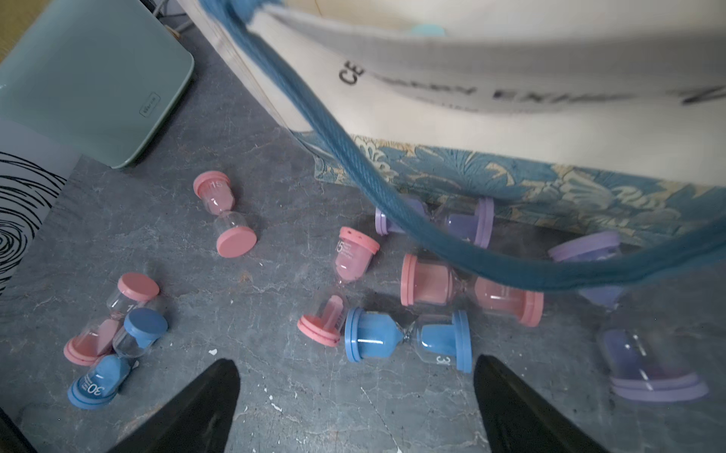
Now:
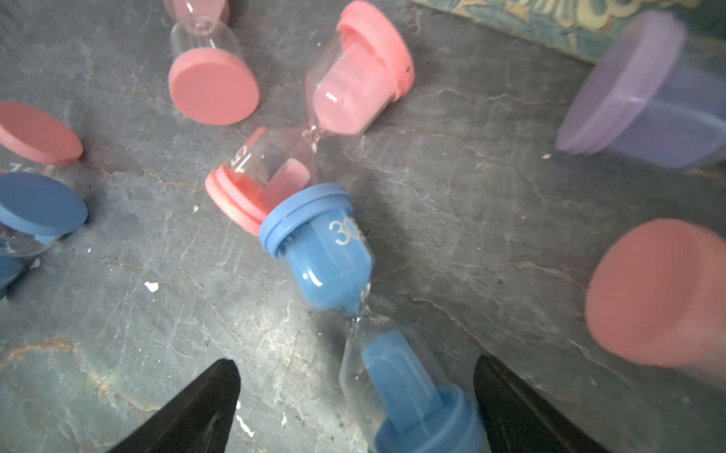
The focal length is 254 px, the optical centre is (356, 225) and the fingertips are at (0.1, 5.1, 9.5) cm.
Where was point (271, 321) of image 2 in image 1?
[281, 347]
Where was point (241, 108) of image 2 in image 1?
[249, 245]
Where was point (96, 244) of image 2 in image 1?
[175, 339]
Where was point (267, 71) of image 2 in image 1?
[257, 223]
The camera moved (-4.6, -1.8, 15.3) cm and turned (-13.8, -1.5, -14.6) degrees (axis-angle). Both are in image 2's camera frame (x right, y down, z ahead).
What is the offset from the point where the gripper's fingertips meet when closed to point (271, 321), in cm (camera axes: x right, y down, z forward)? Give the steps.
Match in image 1: (281, 347)
Lens distortion: small, but non-square pixels can throw off triangulation
Depth by eye ≈ 13.7 cm
Right of the camera ≈ -4.5 cm
Down from the camera ≈ 4.8 cm
From the fingertips = (right, down, depth) - fingertips = (-4.5, 4.8, 13.7) - (0.1, 5.1, 9.5) = (-4.6, -0.3, 4.2) cm
Between the fingers? no
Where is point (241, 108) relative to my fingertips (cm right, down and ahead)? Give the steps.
Match in image 1: (249, 245)
Lens distortion: small, but non-square pixels can throw off triangulation
Depth by eye ≈ 15.2 cm
Right of the camera ≈ -6.8 cm
Down from the camera ≈ -6.5 cm
From the fingertips = (right, down, depth) - fingertips = (-6.8, -6.5, 15.2) - (0.1, 5.1, 9.5) = (-6.9, -11.6, 5.7) cm
Between the fingers? no
